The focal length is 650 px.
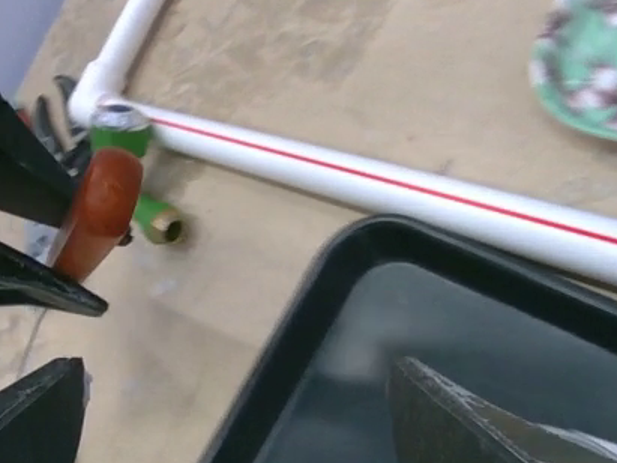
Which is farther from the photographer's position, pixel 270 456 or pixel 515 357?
pixel 270 456

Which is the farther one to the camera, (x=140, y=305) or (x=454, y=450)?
(x=140, y=305)

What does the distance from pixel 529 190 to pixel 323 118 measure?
0.134 metres

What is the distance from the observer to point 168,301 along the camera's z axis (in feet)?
1.345

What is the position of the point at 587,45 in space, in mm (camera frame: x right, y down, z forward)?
(128, -85, 320)

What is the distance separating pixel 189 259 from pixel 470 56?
0.202 m

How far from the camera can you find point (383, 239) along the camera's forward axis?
12.86 inches

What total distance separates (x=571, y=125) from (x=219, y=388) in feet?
0.727

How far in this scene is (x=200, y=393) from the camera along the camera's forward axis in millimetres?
370

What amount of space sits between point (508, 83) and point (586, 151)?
5.6 centimetres

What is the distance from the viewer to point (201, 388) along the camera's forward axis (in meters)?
0.370

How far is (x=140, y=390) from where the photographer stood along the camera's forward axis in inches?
15.53

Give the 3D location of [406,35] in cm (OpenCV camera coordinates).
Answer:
(5.4, -11.2, 38.7)

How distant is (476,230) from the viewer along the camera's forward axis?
29.1 cm

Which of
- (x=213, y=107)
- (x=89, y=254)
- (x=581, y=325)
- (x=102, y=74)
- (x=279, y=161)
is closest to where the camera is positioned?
(x=89, y=254)

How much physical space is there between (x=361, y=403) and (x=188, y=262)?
15.6 centimetres

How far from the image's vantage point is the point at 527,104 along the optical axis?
1.079ft

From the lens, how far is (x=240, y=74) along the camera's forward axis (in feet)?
1.485

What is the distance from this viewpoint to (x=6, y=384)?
0.471m

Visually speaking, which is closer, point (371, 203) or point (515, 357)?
point (515, 357)

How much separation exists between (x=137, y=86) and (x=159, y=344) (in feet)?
0.740

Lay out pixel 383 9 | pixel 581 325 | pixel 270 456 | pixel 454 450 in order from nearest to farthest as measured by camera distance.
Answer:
pixel 454 450
pixel 581 325
pixel 270 456
pixel 383 9

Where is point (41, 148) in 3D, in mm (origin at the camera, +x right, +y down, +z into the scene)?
(-91, -28, 213)
